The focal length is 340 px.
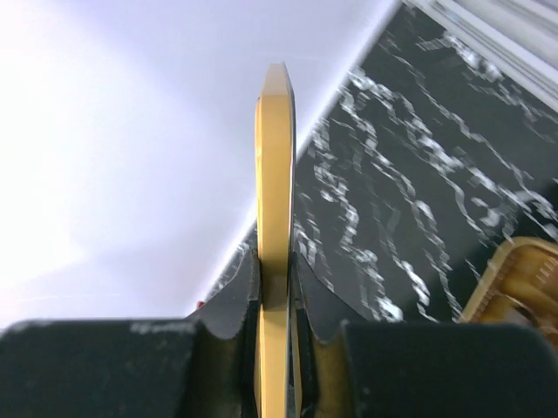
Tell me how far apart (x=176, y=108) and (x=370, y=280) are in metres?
0.414

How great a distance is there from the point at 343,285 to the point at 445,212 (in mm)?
188

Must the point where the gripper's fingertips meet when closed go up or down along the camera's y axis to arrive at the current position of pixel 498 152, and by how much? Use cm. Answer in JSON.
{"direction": "up", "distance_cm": 7.8}

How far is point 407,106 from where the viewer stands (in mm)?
443

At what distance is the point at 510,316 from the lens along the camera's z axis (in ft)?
0.852

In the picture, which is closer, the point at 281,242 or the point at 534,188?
the point at 281,242

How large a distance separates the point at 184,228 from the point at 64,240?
25.5 cm

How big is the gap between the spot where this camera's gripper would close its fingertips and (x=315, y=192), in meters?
0.460

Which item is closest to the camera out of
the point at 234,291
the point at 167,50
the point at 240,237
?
the point at 234,291

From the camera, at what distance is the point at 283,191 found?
11.5cm

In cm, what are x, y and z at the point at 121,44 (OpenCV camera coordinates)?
(-22.8, -23.8, 47.9)

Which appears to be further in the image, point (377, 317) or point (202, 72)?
point (202, 72)

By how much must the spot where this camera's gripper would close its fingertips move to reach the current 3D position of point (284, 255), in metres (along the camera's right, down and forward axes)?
(0.003, -0.004, -0.025)

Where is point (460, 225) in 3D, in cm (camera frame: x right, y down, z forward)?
(18.6, 1.4, 35.4)

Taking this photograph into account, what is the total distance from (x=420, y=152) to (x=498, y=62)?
0.118 meters

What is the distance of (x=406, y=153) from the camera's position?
43.2cm

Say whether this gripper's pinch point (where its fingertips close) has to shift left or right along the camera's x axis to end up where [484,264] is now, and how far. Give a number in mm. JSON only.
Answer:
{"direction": "right", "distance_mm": 197}

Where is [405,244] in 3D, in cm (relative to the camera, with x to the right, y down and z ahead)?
(14.9, 3.8, 41.2)

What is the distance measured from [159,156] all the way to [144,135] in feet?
0.169

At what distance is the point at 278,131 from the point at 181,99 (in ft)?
1.667

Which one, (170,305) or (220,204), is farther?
(170,305)

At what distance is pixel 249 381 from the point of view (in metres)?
0.073

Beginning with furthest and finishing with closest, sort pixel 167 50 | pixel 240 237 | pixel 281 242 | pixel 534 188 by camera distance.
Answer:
pixel 240 237 > pixel 167 50 > pixel 534 188 > pixel 281 242

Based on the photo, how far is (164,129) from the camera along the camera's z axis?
594 millimetres

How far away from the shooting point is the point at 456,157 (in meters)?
0.371

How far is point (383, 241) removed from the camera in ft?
1.461

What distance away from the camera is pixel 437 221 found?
379mm
